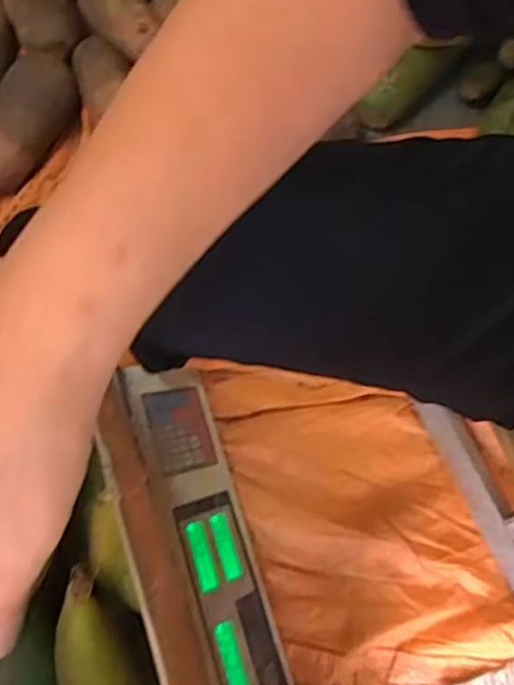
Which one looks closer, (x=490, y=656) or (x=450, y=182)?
(x=450, y=182)

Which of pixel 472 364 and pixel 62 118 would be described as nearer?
pixel 472 364

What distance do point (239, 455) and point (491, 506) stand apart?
241 mm

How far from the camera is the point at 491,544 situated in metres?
0.659

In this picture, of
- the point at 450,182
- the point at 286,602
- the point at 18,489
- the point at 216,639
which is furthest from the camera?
the point at 286,602

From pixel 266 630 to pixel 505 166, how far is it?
18.10 inches

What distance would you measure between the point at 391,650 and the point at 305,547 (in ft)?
0.378

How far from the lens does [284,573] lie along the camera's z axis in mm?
648

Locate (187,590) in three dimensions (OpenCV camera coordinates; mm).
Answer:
(-59, 206, 571)

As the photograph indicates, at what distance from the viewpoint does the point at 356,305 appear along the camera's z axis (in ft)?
1.216

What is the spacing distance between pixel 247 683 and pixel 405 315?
1.239 feet

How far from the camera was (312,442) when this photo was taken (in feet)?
2.211

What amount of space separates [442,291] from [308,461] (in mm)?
343

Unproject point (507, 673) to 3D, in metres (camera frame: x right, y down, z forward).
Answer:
(0.227, 0.300, 0.650)

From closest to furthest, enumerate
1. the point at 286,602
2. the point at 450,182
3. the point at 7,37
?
the point at 450,182 < the point at 286,602 < the point at 7,37

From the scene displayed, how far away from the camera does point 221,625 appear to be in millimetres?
582

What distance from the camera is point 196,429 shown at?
64.0 centimetres

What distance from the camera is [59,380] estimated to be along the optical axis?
184 millimetres

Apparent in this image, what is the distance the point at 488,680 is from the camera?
0.647 metres

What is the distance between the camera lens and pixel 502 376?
1.237 ft

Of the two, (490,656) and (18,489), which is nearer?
(18,489)

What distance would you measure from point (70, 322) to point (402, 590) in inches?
21.70

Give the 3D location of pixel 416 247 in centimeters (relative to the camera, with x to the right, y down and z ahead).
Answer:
(8.8, -5.4, 36.5)
